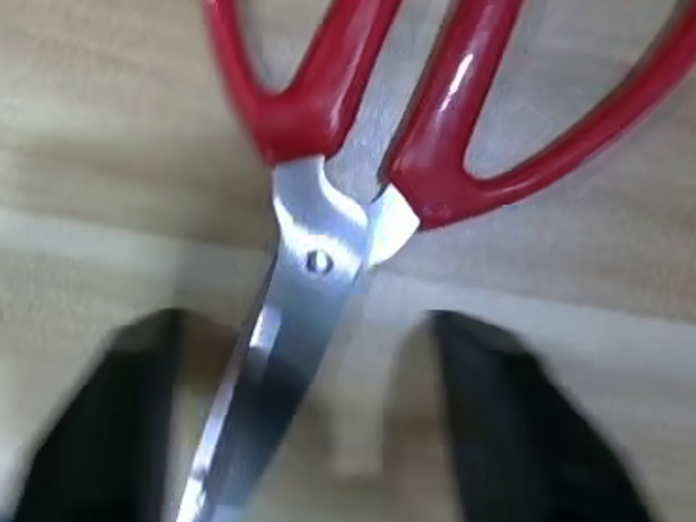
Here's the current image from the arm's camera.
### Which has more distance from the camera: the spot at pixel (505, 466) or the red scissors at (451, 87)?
red scissors at (451, 87)

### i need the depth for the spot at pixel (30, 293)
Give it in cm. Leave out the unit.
11.7

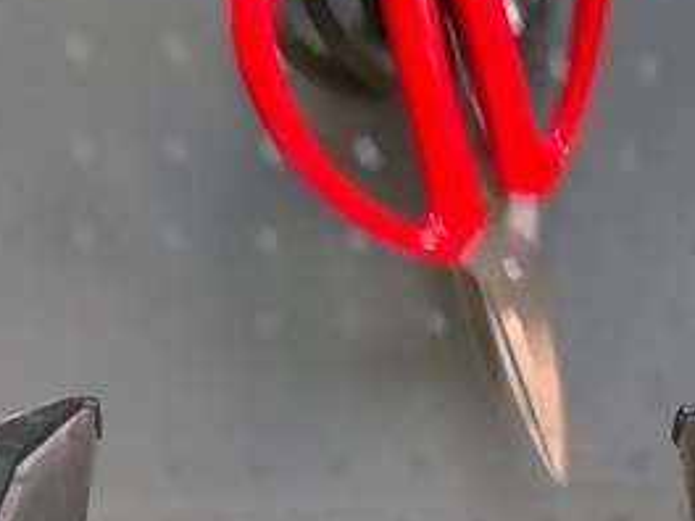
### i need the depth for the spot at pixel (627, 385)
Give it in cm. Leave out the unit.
30.6

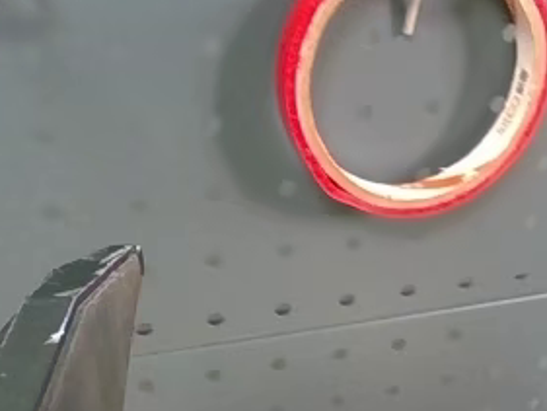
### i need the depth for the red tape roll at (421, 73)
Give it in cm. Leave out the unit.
24.6

